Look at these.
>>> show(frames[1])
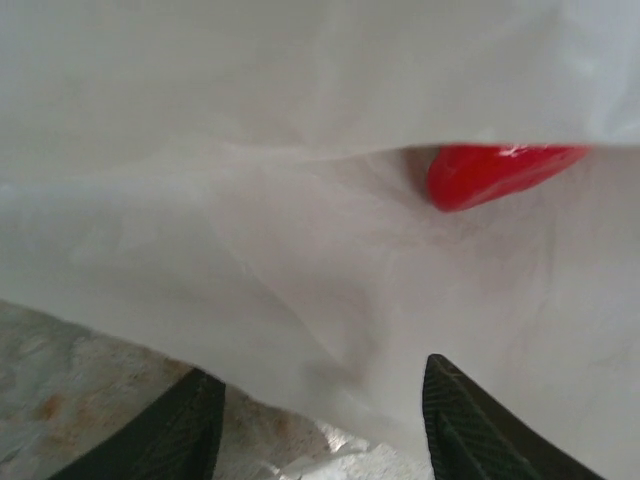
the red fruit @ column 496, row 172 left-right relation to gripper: Right.
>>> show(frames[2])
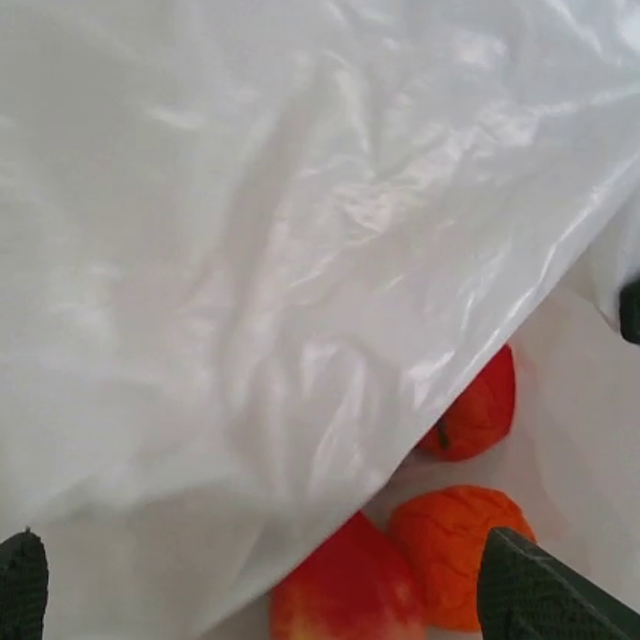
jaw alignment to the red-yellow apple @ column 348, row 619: Right 3.0 centimetres, down 9.8 centimetres.
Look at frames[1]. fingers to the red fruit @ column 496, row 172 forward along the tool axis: 4.0 centimetres.
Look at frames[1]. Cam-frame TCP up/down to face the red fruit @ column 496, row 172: Up.
